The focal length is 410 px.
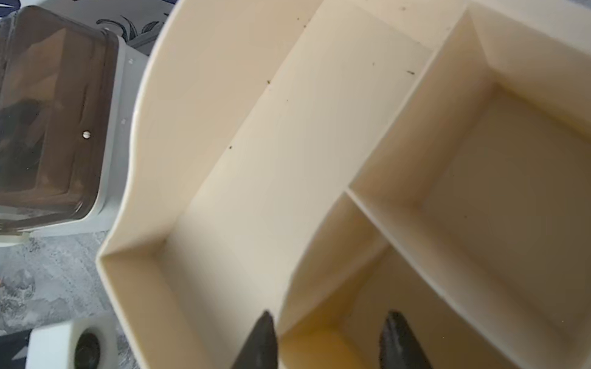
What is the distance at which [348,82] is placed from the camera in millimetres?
170

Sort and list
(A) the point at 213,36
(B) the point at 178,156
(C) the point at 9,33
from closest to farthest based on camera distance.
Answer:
(A) the point at 213,36, (B) the point at 178,156, (C) the point at 9,33

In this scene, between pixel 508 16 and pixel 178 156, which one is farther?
pixel 178 156

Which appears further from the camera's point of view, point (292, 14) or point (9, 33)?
point (9, 33)

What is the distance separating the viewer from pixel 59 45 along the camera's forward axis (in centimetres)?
39.5

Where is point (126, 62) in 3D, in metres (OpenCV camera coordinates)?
(-0.180, -0.125, 0.445)

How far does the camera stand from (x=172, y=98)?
0.169 meters

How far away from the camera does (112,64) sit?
0.430 meters

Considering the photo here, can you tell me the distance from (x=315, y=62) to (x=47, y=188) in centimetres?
31.3

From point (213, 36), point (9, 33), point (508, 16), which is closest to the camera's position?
point (508, 16)

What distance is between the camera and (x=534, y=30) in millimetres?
83

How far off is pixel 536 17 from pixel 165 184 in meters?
0.160

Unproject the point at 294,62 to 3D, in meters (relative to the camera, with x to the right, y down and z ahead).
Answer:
(0.000, -0.054, 0.186)

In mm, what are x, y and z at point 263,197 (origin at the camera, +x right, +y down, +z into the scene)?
(-13, 4, 186)

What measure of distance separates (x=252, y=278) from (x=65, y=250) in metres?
0.574

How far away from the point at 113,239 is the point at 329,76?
116mm

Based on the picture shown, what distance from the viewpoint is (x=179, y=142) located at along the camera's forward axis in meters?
0.184

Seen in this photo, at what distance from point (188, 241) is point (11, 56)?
0.297 metres

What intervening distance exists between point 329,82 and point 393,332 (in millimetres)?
110

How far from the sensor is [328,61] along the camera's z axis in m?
0.176

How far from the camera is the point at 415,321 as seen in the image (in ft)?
0.473

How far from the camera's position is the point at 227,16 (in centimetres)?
16.1

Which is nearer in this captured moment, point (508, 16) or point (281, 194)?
point (508, 16)
